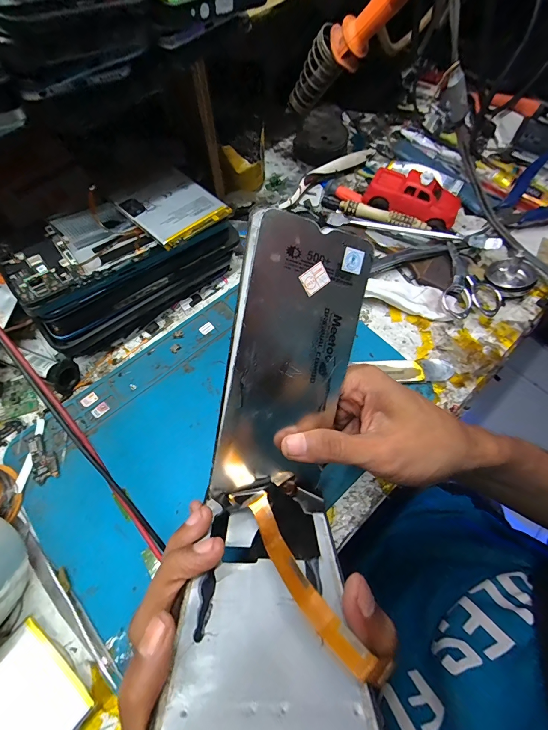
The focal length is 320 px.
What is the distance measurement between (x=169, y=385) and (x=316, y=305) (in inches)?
6.17

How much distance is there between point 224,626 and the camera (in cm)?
12.9

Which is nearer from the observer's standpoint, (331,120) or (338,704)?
(338,704)

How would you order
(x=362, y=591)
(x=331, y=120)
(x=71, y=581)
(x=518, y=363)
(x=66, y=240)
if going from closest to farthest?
(x=362, y=591)
(x=71, y=581)
(x=66, y=240)
(x=331, y=120)
(x=518, y=363)

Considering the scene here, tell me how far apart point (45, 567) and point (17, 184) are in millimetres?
304

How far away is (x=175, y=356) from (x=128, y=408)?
5.7 cm

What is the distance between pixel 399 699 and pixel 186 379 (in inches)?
11.91

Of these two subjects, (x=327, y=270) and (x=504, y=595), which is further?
(x=504, y=595)

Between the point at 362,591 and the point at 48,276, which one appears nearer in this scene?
the point at 362,591

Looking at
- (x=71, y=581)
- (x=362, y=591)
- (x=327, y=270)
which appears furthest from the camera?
(x=71, y=581)

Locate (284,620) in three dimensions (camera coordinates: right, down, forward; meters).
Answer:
(0.004, 0.105, 0.133)

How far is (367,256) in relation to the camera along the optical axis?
7.07 inches

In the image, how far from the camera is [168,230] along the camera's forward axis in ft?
0.782

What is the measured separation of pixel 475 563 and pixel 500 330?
9.83 inches

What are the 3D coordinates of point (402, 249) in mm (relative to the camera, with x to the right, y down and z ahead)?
(129, -116, 325)

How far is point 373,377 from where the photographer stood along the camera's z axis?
19.6 cm

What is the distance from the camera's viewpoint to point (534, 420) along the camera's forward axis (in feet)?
3.786

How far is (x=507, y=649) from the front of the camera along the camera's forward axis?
0.239 m

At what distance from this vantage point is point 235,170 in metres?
0.336

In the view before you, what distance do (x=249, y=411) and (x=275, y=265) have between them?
0.077 metres

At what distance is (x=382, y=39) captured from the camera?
0.339m

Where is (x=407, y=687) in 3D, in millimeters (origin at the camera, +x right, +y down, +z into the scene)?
(108, 260, 260)

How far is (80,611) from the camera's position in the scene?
0.205 meters
